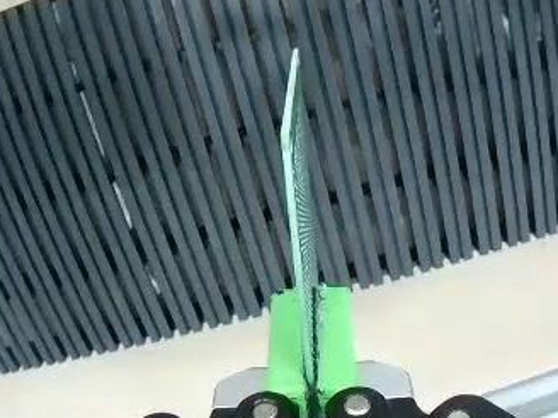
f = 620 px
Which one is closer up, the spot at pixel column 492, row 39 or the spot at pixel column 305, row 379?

The closer one is the spot at pixel column 305, row 379.

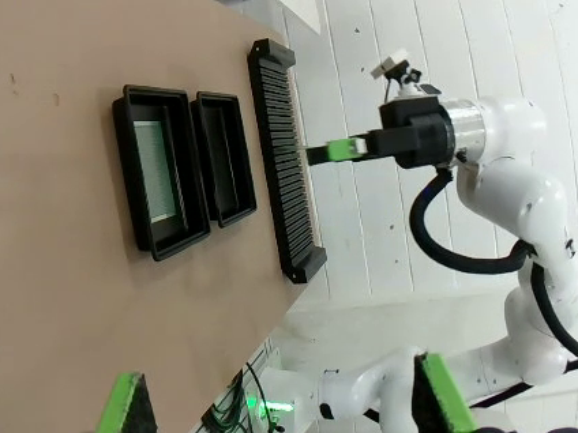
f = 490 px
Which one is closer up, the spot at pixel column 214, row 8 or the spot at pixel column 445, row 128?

The closer one is the spot at pixel column 445, row 128.

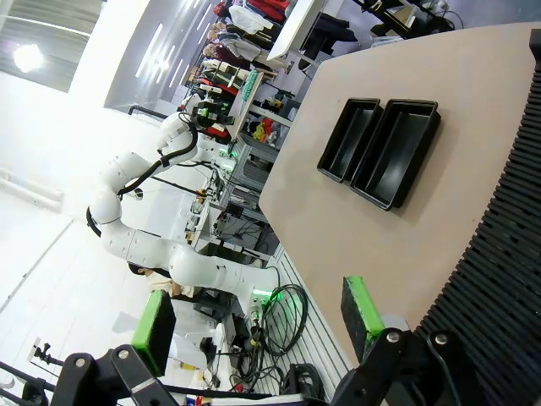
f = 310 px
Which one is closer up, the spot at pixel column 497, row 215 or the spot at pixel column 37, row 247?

The closer one is the spot at pixel column 497, row 215.

